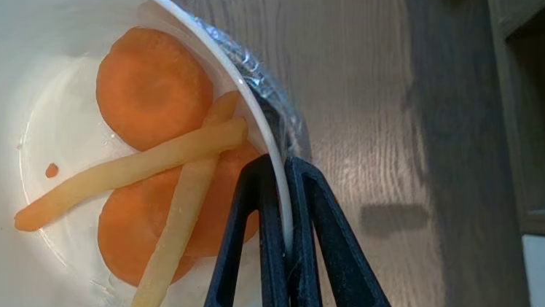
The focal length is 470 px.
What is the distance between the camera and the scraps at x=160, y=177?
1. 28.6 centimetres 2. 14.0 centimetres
2

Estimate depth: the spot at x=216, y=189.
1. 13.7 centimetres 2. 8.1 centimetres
1

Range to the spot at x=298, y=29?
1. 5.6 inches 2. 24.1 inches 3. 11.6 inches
2

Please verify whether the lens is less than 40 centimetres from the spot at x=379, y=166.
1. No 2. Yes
1

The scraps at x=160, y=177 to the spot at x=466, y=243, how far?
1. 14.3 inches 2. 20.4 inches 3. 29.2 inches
2

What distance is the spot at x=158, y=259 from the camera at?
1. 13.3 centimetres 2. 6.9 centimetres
1

